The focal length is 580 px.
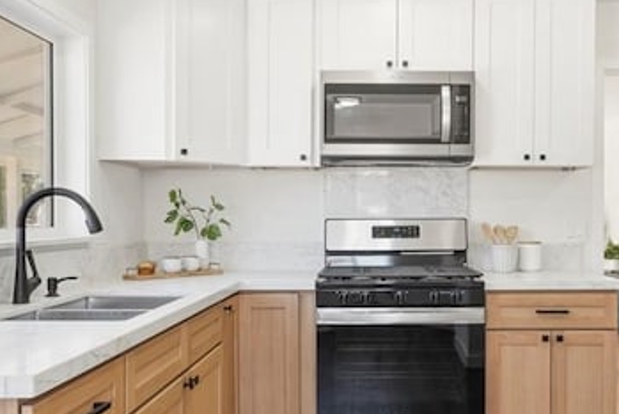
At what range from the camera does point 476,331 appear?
2555 millimetres

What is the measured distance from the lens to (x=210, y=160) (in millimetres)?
2948

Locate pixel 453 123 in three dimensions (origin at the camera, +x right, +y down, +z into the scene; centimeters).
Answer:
(72, -41, 282)

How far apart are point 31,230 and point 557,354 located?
2.35 metres

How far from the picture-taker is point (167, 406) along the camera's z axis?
1.85 metres

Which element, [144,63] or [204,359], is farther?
[144,63]

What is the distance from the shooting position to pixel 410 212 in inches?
126

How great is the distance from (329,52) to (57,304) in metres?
1.72

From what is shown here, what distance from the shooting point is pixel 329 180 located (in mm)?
3277

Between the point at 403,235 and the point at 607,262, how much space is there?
157 inches

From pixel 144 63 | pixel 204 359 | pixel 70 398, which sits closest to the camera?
pixel 70 398

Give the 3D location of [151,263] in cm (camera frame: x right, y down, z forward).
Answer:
(-78, 29, 302)

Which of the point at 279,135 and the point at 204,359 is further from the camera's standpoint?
the point at 279,135

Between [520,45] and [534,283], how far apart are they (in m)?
1.23

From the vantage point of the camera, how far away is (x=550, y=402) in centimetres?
255

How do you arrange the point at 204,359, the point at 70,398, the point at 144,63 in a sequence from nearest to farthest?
the point at 70,398
the point at 204,359
the point at 144,63

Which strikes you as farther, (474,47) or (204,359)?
(474,47)

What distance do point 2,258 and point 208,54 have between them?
4.39 feet

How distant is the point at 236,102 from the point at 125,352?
1.75 m

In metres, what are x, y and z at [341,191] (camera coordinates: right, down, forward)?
(0.19, -0.09, 3.26)

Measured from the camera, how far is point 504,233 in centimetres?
306

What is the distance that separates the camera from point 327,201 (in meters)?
3.28

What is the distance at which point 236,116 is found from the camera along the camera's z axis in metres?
3.04
